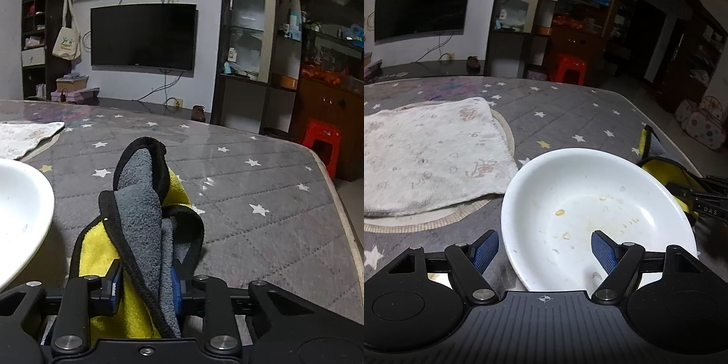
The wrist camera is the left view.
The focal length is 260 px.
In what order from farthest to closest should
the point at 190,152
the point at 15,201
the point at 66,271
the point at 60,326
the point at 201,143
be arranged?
the point at 201,143
the point at 190,152
the point at 15,201
the point at 66,271
the point at 60,326

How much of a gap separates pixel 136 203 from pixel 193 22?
2314mm

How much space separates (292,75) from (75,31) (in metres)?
2.073

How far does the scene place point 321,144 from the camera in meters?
1.844

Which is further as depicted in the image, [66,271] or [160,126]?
[160,126]

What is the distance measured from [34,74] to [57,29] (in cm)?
55.2

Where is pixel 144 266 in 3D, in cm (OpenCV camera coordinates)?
(-1.5, 3.5, 10.4)

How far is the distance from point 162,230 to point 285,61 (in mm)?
2181

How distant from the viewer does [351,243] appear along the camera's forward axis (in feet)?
0.803

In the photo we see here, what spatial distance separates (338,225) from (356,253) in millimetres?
51

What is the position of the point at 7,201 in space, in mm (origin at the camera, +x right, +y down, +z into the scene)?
(-167, 17, 215)

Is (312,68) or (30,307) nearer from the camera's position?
(30,307)

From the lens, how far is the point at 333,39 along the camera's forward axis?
5.963ft

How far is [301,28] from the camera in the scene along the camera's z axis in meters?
1.640

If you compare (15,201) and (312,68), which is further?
(312,68)

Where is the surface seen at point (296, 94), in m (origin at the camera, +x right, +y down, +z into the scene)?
(0.956, -0.726, 1.963)

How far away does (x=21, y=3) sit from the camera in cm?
187.6

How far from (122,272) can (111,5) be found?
2658mm

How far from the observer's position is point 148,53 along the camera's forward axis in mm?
2196

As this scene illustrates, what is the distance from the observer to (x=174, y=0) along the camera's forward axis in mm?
1946

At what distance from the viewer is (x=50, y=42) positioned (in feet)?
6.875

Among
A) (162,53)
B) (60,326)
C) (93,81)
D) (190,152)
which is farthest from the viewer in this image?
(93,81)

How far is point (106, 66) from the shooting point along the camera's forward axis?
93.75 inches
